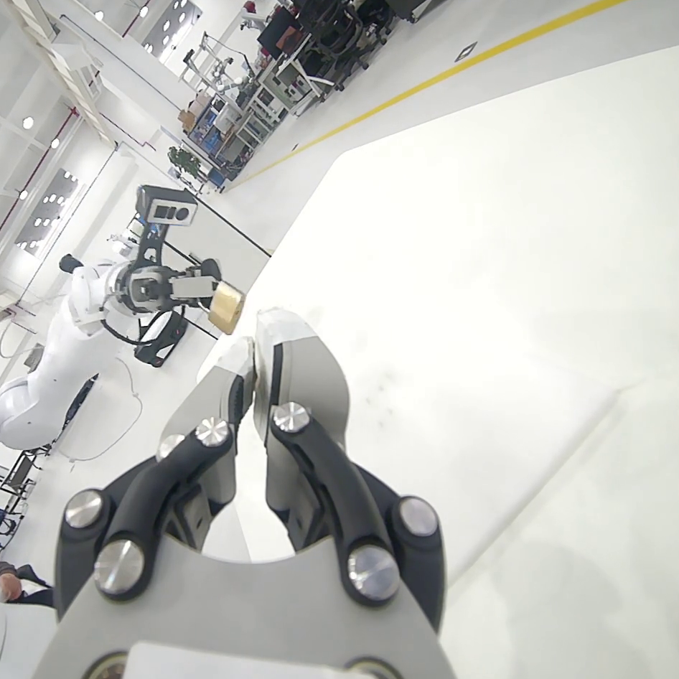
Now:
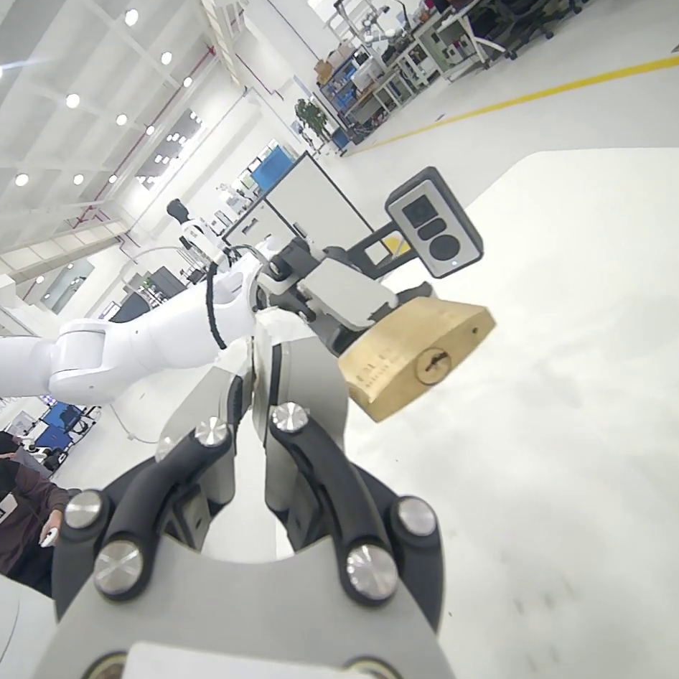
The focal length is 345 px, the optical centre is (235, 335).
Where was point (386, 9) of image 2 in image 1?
[230, 60]
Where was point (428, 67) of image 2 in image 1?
[276, 107]
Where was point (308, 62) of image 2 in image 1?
[171, 113]
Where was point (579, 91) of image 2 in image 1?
[392, 108]
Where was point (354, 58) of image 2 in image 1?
[212, 106]
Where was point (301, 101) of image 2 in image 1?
[173, 149]
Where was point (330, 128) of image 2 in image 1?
[205, 170]
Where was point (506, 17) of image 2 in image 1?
[329, 56]
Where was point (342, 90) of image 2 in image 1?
[208, 135]
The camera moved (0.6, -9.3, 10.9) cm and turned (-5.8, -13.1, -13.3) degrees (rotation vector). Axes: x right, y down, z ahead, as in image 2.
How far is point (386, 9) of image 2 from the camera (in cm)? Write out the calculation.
Same point in image 1: (230, 60)
Lens distortion: too large to triangulate
Estimated depth: about 496.1 cm
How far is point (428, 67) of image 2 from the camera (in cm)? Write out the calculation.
Same point in image 1: (276, 107)
Lens distortion: too large to triangulate
Estimated depth: about 492.1 cm
